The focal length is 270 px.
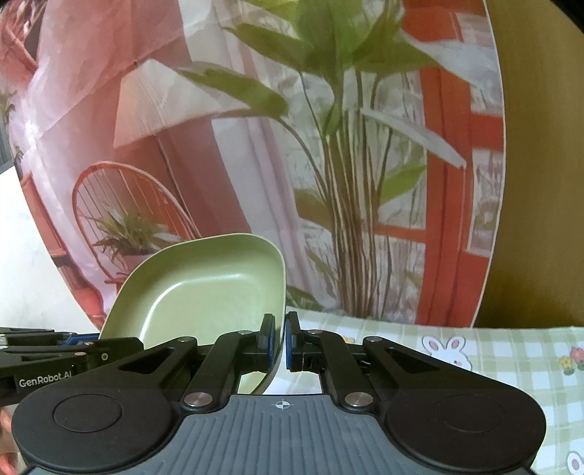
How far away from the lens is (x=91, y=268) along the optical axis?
2.369ft

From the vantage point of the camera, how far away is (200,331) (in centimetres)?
17.7

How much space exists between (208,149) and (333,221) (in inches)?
8.62

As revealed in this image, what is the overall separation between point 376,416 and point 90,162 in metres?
0.648

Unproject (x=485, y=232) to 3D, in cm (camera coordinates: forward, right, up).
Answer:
(30.1, 27.6, 3.3)

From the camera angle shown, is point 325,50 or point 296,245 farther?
point 296,245

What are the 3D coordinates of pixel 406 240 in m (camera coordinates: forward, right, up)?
(0.366, 0.176, 0.022)

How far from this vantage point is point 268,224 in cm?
45.0

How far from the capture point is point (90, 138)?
42.3 cm

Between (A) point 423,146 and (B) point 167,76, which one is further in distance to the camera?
(B) point 167,76

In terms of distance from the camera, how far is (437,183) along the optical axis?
303mm

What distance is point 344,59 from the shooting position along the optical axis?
25.4 cm

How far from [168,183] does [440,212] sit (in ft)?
1.447

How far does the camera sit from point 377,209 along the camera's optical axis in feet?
1.185

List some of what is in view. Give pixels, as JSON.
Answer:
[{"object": "tablecloth", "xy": [511, 351]}]

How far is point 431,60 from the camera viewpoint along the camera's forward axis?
8.53 inches

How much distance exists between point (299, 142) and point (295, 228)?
143 mm
